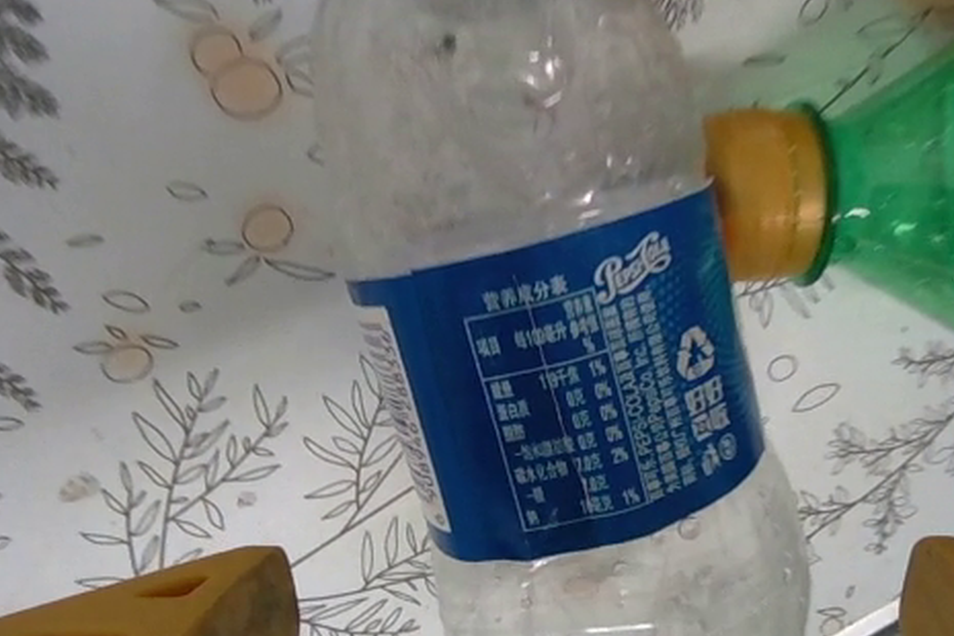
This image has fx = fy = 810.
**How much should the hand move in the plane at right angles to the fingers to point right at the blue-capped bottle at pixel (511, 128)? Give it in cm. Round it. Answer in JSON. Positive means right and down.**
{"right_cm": -1, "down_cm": -5}

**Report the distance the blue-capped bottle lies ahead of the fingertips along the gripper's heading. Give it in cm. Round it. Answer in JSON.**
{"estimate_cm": 3}

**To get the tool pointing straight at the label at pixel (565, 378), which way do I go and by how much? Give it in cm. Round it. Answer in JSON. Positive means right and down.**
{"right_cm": 0, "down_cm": -2}

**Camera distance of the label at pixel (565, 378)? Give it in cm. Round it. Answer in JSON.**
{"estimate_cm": 10}

